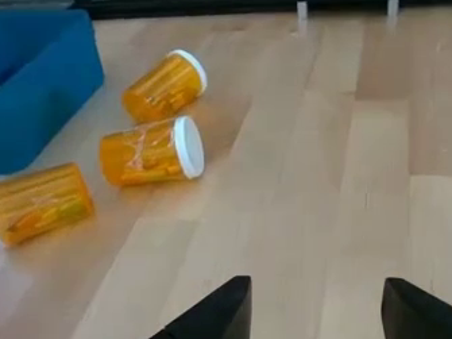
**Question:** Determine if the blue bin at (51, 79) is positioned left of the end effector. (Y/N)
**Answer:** Y

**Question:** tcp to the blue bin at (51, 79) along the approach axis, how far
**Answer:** 0.314m forward.

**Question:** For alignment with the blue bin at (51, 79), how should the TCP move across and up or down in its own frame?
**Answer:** 0.215m left; 0.047m up.

